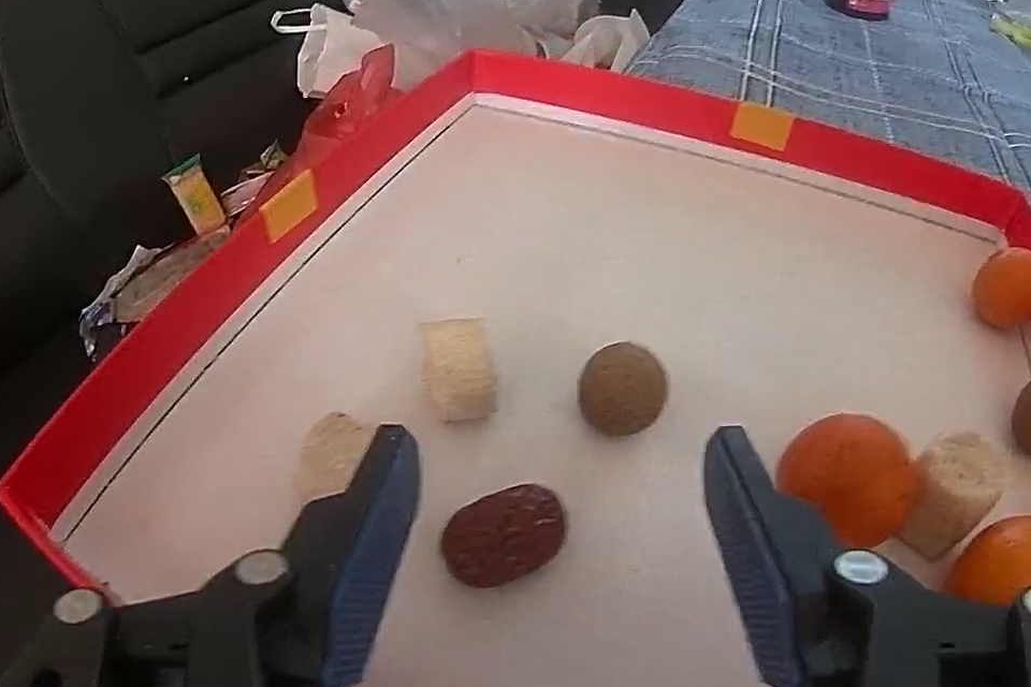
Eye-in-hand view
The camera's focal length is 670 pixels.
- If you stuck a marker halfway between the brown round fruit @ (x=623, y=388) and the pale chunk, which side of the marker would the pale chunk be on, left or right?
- left
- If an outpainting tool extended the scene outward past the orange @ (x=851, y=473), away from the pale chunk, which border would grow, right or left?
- right
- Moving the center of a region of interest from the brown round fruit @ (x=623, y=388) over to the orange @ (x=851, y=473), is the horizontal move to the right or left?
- right
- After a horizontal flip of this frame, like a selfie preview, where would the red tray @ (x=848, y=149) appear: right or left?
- left
